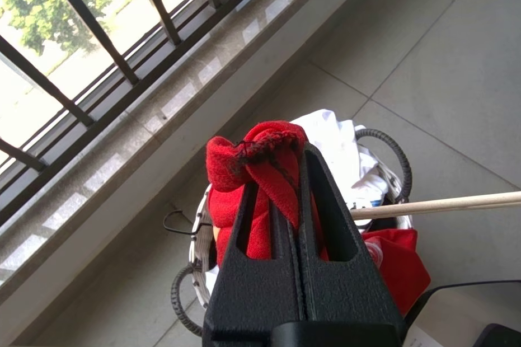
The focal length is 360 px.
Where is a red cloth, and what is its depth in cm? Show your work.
Pixel: (390, 243)
Endpoints: (386, 229), (420, 294)
Apparent span = √((420 - 386)² + (294 - 229)²) = 73 px
Physical span ≈ 10.9 cm
Depth = focal length · physical span / apparent span = 360 · 10.9 / 73 = 53.8 cm
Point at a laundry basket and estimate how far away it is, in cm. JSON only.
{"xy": [201, 252], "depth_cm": 63.1}
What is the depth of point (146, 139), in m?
0.782
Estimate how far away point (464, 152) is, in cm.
95.2
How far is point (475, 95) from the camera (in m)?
1.013
